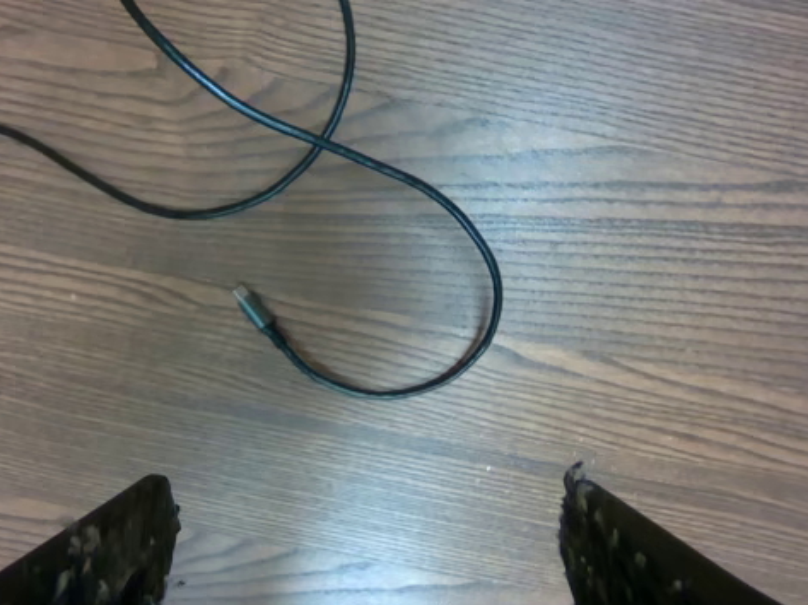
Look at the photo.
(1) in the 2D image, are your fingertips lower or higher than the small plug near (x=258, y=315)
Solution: lower
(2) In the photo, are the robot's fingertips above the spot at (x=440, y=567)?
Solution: yes
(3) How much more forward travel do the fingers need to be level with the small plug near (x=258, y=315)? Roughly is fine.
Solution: approximately 22 centimetres
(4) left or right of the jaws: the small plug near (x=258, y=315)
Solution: left
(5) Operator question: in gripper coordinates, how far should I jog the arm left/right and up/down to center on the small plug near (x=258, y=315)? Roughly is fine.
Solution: 7 centimetres to the left, 7 centimetres down
